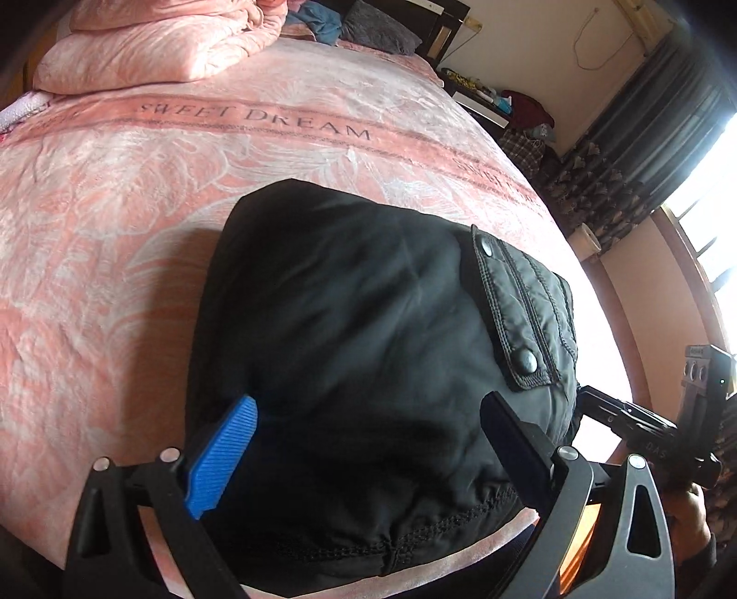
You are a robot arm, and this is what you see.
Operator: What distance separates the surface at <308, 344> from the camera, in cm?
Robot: 12 centimeters
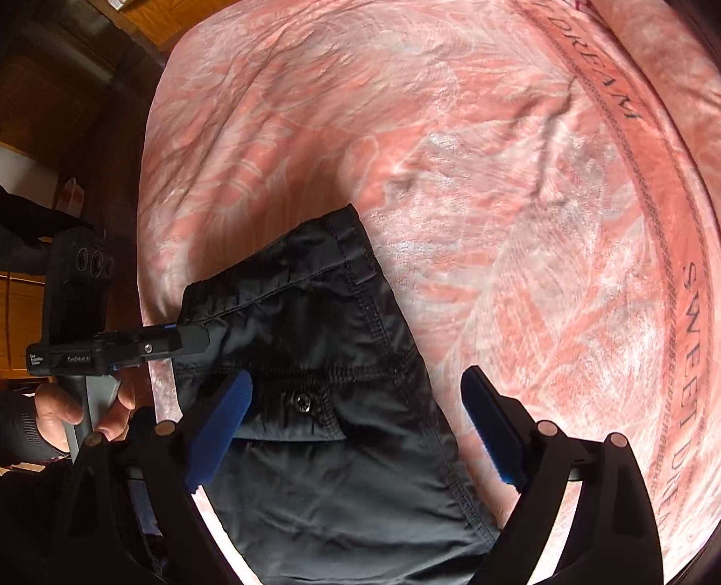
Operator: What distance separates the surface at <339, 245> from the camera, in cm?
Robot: 17 centimeters
